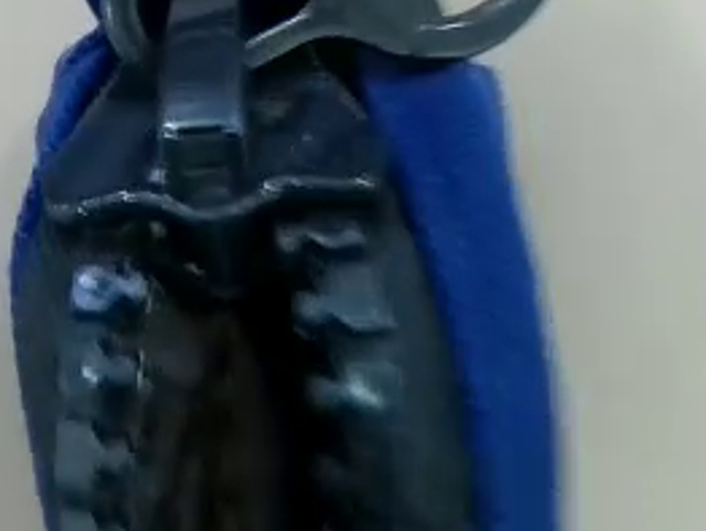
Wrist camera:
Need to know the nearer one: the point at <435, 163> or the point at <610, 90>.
The point at <435, 163>.
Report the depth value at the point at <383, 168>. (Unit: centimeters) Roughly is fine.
9 centimetres.
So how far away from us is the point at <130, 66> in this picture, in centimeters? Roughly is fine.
10 centimetres.
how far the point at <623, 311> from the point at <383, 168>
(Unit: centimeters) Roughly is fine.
11 centimetres.
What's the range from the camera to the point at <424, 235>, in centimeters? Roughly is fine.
9 centimetres.
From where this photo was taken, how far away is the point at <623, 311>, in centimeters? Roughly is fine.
18 centimetres.
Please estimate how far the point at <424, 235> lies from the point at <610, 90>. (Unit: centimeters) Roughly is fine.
10 centimetres.
